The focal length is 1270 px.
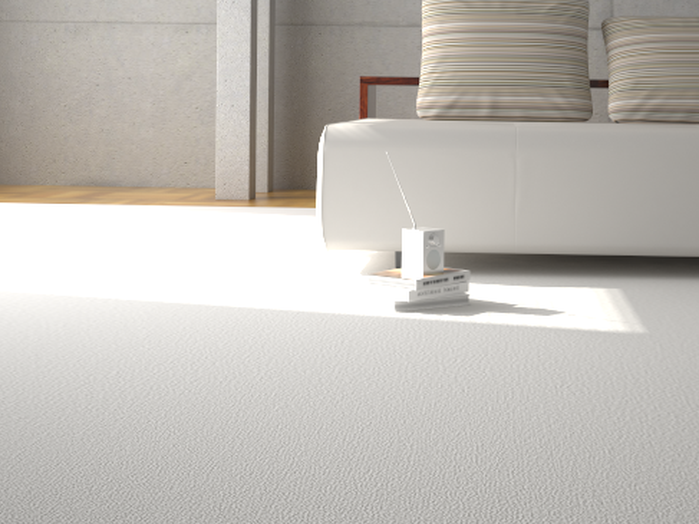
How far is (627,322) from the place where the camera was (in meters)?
3.53

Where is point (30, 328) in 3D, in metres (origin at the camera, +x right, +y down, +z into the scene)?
(-0.83, 0.17, 3.47)

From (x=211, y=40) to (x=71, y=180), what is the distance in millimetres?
1324

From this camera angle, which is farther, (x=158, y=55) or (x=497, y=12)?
(x=158, y=55)

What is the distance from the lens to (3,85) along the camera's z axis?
8.63 metres

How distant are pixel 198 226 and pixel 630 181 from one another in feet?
8.03

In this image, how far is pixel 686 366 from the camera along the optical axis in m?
2.95

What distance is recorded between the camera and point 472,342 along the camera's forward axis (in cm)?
325

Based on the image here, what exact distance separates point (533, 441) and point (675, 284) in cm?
207

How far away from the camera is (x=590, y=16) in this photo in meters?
8.11

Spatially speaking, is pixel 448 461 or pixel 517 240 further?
pixel 517 240

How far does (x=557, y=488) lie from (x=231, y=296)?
81.7 inches

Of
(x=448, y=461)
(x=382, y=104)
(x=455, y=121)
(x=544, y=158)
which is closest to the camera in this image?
(x=448, y=461)

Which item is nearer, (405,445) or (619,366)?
(405,445)

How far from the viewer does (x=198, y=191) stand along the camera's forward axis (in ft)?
26.9

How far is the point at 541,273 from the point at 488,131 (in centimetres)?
55

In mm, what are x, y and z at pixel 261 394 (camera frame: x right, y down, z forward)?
(-179, 271, 2710)

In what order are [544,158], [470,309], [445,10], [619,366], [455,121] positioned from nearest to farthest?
[619,366] < [470,309] < [544,158] < [455,121] < [445,10]

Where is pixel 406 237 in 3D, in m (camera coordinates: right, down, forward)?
(0.17, -0.07, 3.80)

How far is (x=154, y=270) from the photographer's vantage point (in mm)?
4563

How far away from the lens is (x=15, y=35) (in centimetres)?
857

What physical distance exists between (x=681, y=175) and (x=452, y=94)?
154cm

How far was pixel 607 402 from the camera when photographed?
2.61 metres
